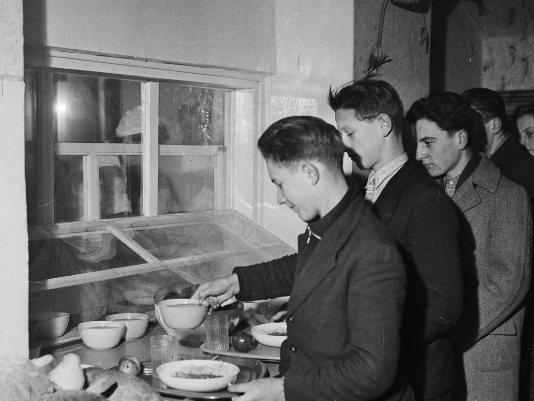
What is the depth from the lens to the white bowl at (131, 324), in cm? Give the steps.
Edges: (105, 318), (149, 318)
Physical span across the line of sight ≈ 15.6 cm
Span in pixels = 149 − 105 = 44 px
Focal length ≈ 760 px
Distance = focal length × physical span / span in pixels = 760 × 15.6 / 44 = 269.5 cm
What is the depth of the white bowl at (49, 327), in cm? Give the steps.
Edges: (29, 318), (69, 318)
Physical span across the line of sight ≈ 13.3 cm
Span in pixels = 69 − 29 = 40 px
Distance = focal length × physical span / span in pixels = 760 × 13.3 / 40 = 252.7 cm
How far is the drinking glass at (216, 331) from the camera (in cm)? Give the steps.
Edges: (216, 311), (218, 350)
Physical span across the line of sight ≈ 12.9 cm
Span in pixels = √((218 − 216)² + (350 − 311)²) = 39 px
Distance = focal length × physical span / span in pixels = 760 × 12.9 / 39 = 251.4 cm
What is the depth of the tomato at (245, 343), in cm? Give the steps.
Edges: (230, 341), (257, 341)
Physical span across the line of sight ≈ 8.9 cm
Span in pixels = 257 − 230 = 27 px
Distance = focal length × physical span / span in pixels = 760 × 8.9 / 27 = 250.5 cm
